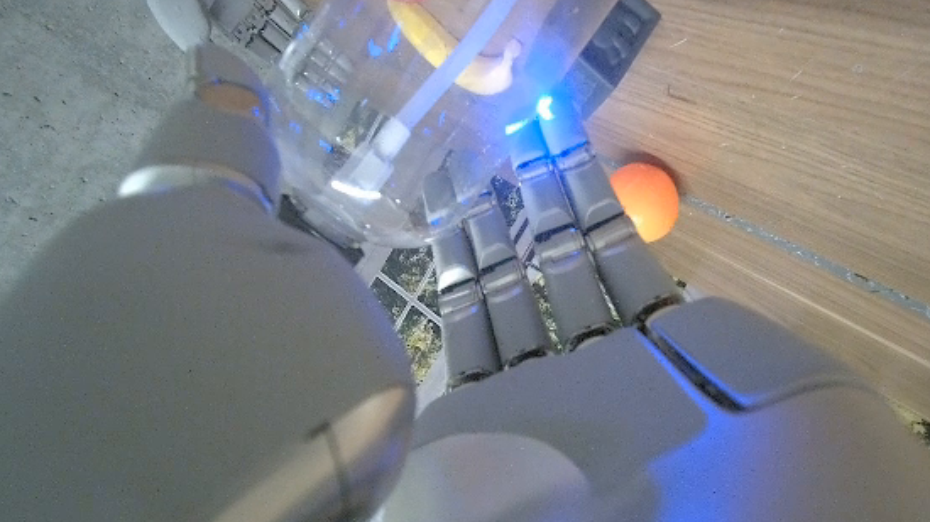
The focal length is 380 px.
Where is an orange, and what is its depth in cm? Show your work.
Position in the image: (645, 186)
Opposite edges: (631, 163), (668, 231)
Size in pixels = √((668 - 631)² + (231 - 163)²) = 77 px
Actual size ≈ 7.0 cm
Distance from the camera = focal length × actual size / size in pixels = 380 × 7.0 / 77 = 34.5 cm
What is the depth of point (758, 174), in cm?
29.5
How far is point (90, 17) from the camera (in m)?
0.643
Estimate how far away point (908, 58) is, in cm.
17.0
